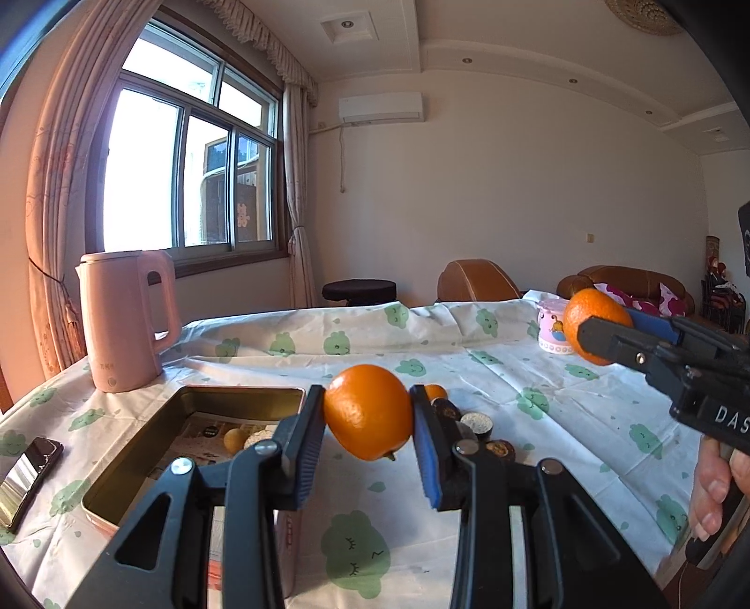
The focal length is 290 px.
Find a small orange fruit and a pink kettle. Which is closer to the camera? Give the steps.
Small orange fruit: at (368, 413), depth ~ 9.7 cm
Pink kettle: at (123, 347), depth ~ 31.7 cm
Comparison: 9.7 < 31.7
Closer to the camera: small orange fruit
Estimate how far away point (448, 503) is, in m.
0.065
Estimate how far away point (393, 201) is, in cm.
245.3
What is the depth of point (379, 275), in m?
2.649
